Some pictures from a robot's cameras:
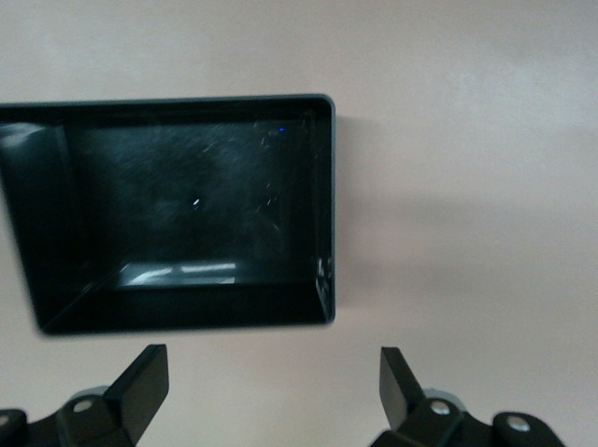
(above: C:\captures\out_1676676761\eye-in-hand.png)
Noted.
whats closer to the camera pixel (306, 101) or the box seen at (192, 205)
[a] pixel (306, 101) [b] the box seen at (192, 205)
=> [a] pixel (306, 101)
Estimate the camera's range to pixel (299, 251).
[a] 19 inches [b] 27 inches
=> [a] 19 inches
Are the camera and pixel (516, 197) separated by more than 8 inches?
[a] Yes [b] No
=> [a] Yes
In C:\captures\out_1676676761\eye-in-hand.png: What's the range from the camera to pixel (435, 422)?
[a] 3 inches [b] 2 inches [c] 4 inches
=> [c] 4 inches
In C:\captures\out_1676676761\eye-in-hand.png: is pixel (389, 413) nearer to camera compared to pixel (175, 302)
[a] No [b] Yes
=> [b] Yes
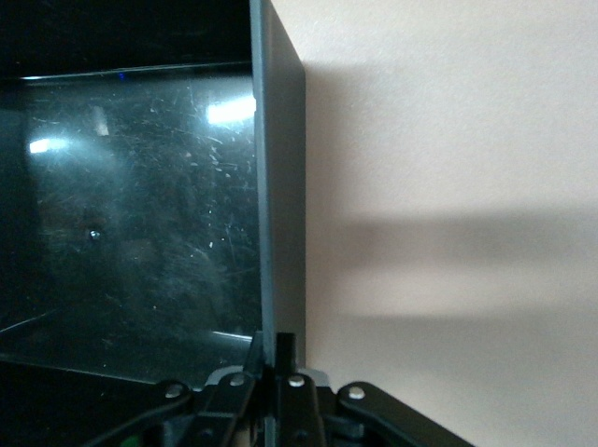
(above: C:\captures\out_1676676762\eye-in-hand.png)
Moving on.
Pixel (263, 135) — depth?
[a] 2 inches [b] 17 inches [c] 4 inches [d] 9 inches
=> [c] 4 inches
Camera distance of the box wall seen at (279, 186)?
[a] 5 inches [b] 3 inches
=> [a] 5 inches
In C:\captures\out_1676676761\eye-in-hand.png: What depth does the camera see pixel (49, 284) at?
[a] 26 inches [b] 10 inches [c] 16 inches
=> [c] 16 inches
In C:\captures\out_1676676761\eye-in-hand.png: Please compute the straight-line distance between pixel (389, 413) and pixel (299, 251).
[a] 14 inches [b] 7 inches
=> [a] 14 inches
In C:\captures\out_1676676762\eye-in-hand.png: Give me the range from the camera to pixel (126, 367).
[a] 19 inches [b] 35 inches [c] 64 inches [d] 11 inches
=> [d] 11 inches
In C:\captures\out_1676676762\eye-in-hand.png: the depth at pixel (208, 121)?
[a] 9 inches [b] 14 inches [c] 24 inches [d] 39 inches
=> [a] 9 inches
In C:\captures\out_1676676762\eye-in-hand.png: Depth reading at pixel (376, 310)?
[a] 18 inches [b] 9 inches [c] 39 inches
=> [b] 9 inches
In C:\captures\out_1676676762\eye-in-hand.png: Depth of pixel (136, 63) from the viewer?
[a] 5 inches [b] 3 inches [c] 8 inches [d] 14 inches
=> [c] 8 inches
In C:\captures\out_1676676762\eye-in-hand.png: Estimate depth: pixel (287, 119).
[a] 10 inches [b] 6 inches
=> [b] 6 inches
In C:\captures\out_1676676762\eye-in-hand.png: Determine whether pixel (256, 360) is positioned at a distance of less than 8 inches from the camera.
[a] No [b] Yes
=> [b] Yes
